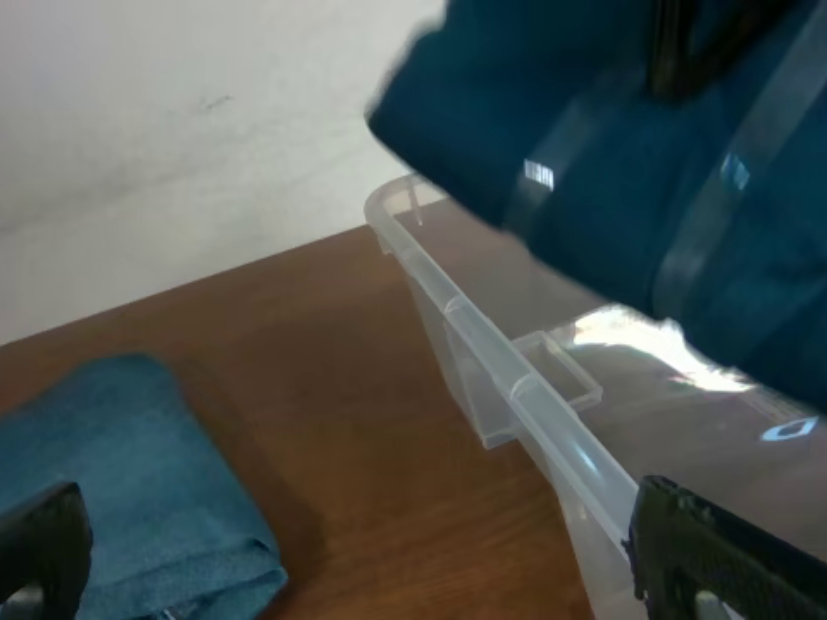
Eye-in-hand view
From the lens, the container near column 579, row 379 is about 32.2 cm away.
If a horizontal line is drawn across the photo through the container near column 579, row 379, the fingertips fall below it.
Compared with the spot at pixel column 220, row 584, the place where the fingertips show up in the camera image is higher.
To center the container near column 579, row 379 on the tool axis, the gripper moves 12.3 cm right and 10.5 cm down.
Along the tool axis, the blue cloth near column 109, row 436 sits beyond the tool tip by 19.1 cm.
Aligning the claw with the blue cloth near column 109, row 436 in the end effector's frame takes 15.1 cm left and 13.9 cm down.
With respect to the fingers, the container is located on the right.
